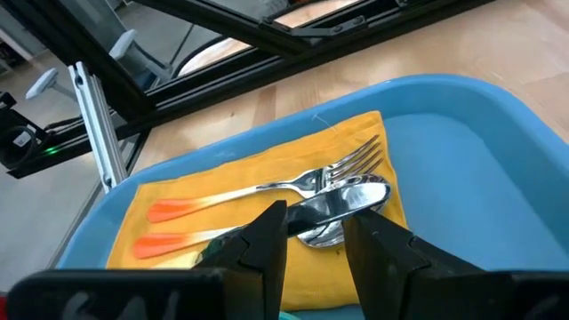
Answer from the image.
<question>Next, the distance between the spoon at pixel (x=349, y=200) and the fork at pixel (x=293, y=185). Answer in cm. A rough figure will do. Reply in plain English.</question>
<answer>roughly 11 cm</answer>
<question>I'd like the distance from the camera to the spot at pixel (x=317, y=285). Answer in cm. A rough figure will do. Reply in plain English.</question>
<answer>Estimated at 15 cm.</answer>
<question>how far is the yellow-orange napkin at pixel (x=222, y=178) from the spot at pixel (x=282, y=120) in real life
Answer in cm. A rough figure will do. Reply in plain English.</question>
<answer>Looks like 7 cm.</answer>
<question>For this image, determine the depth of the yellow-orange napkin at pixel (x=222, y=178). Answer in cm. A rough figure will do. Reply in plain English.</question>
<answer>It's about 24 cm away.</answer>
